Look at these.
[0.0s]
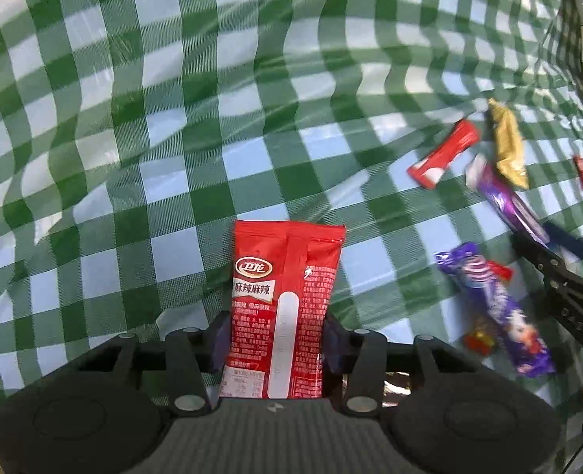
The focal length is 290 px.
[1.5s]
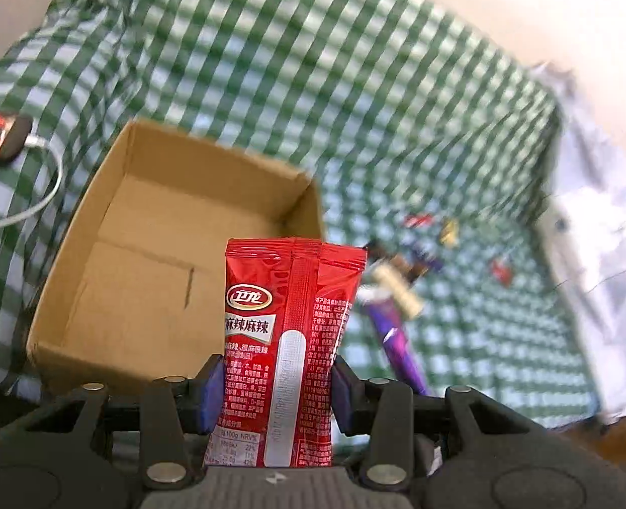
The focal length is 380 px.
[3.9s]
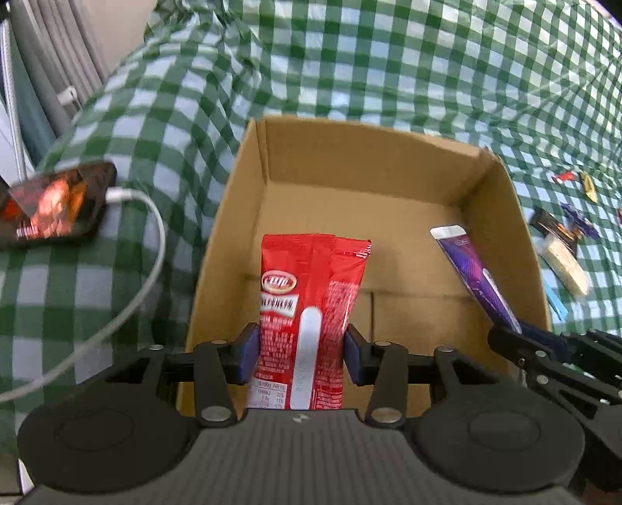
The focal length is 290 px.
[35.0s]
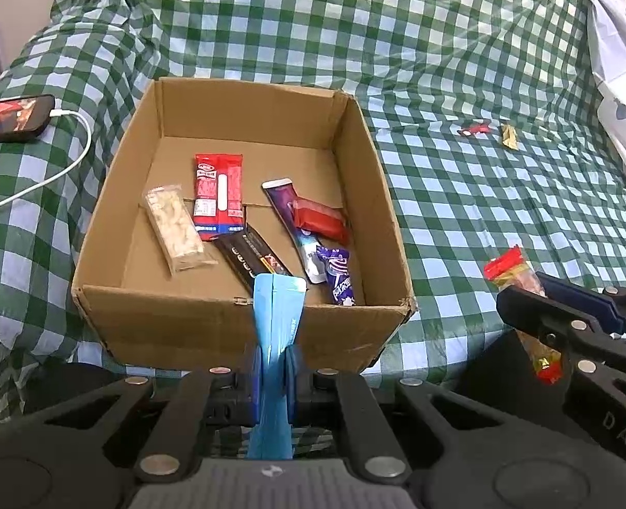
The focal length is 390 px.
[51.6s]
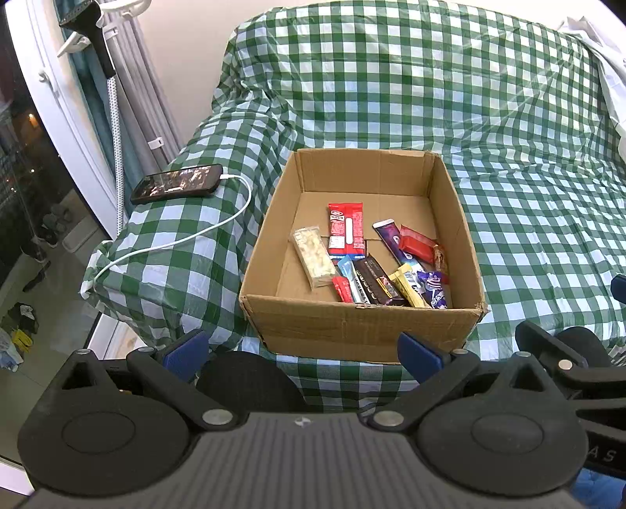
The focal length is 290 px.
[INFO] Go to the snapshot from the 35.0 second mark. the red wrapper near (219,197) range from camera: 0.449 m
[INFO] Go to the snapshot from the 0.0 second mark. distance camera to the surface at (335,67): 0.211 m
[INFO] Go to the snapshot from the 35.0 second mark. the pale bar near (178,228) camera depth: 0.390 m
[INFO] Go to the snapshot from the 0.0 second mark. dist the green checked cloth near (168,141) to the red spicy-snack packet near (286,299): 0.141 m
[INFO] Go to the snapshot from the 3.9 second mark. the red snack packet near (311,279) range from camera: 0.143 m
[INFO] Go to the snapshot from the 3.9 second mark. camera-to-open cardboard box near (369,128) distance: 0.264 m
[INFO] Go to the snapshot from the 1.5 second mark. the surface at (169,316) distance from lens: 0.401 m
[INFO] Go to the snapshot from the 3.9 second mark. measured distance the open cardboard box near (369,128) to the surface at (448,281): 0.186 m
